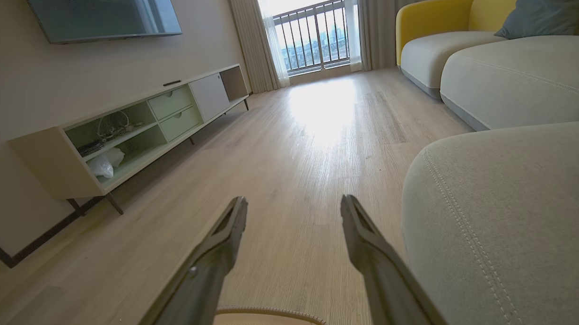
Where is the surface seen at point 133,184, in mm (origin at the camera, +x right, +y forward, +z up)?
(-1053, 1581, -152)

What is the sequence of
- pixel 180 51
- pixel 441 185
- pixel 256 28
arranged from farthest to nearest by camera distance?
pixel 256 28 → pixel 180 51 → pixel 441 185

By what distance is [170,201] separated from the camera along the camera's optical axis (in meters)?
1.233

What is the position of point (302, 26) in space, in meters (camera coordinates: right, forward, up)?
(0.193, 3.396, 1.973)

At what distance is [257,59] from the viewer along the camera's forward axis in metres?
3.475

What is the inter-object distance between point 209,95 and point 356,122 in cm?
122.2

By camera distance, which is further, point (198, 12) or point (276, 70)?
point (276, 70)

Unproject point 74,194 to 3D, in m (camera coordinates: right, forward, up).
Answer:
(-1.085, 1.162, -0.162)

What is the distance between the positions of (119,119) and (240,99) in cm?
131.4

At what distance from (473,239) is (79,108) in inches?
72.89

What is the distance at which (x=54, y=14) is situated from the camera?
3.925ft

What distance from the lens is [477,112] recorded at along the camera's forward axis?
1008 mm

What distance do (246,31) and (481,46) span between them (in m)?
2.972

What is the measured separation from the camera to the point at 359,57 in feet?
10.990

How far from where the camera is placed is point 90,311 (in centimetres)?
72.3

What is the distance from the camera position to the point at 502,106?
828 millimetres

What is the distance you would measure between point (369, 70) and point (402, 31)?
0.954m

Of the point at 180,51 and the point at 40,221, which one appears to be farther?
the point at 180,51

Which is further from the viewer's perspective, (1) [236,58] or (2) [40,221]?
(1) [236,58]

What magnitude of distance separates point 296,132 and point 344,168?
665 millimetres

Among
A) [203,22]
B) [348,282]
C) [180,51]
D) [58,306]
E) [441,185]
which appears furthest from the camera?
[203,22]

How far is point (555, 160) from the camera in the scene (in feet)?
0.963

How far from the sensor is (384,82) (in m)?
2.441
